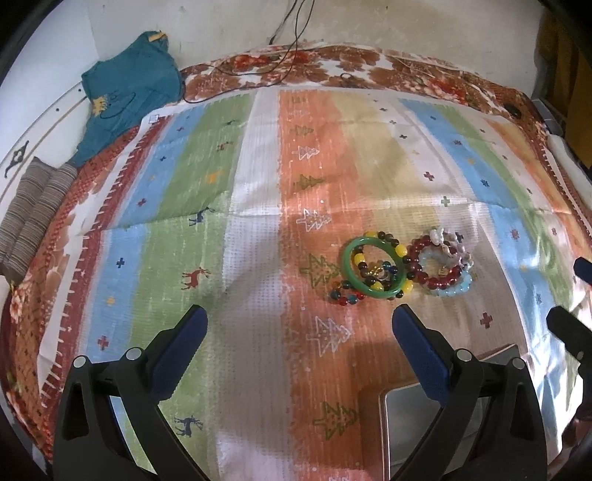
the spot at [136, 342] depth from viewpoint = 18.5 cm
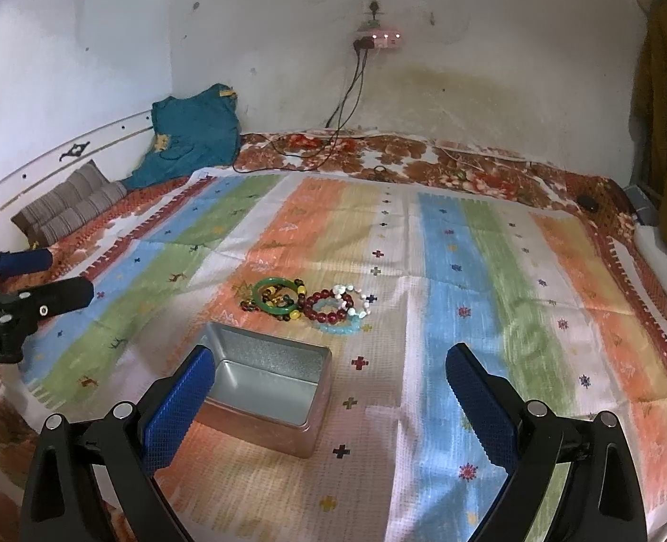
the spot at [375, 413] depth from viewpoint = 26.2 cm
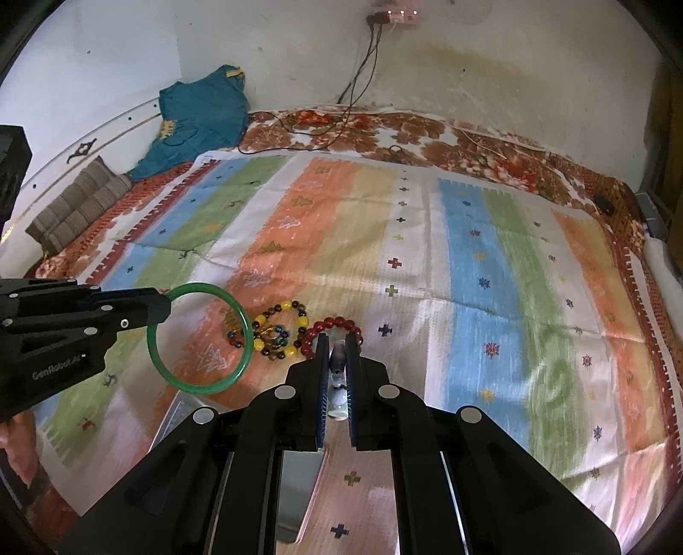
the spot at [309, 171] depth from viewpoint = 56.7 cm
